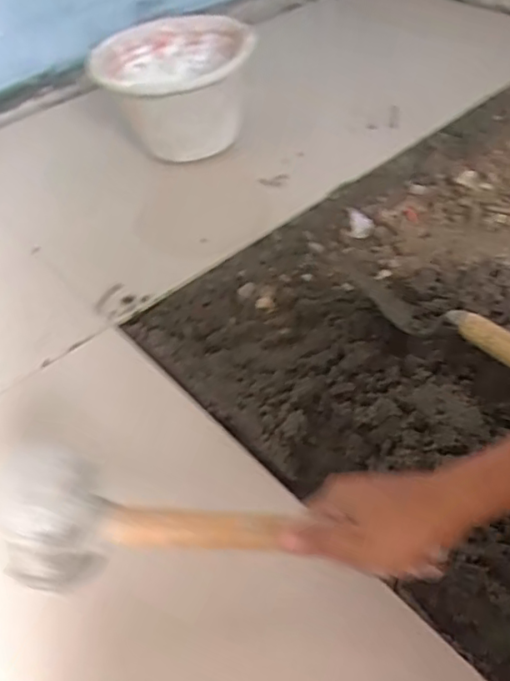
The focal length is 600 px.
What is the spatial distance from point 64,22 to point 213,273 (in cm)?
72.1

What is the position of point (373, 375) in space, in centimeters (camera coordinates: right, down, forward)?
(12.6, 3.7, 62.8)

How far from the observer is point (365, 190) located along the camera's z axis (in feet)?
2.947

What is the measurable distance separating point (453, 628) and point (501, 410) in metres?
0.207

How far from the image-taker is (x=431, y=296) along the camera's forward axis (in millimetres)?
746

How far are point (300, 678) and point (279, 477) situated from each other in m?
0.441

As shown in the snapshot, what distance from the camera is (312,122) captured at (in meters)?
1.299

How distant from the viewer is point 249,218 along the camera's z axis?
100.9cm

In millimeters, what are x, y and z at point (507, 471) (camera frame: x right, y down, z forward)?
(161, 83, 375)

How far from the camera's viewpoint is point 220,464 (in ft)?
1.983

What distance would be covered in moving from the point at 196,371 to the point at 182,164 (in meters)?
0.434

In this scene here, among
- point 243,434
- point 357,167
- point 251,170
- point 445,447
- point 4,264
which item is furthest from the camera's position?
point 357,167

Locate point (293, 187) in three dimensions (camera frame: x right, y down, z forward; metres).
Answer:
(0.063, -0.249, 0.961)

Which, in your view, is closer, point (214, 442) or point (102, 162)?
point (214, 442)

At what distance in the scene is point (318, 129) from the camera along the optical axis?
1.312 m

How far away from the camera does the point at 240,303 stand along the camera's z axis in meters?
0.779

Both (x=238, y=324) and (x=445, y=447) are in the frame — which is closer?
(x=445, y=447)

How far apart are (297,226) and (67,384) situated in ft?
1.258

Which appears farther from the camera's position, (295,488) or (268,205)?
(268,205)

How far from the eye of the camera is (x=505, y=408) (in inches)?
23.03

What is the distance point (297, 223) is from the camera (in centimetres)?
84.7

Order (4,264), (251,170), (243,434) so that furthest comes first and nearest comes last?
(251,170)
(4,264)
(243,434)

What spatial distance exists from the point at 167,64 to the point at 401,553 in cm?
86.8
